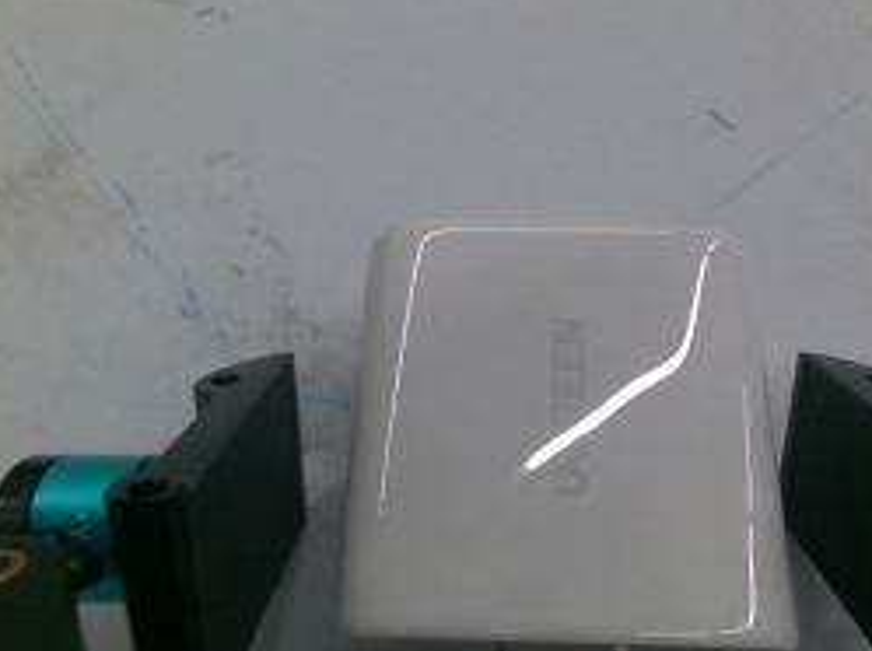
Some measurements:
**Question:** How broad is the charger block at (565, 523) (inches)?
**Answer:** 1.7 inches

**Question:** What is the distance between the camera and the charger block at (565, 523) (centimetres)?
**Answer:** 7.8 centimetres

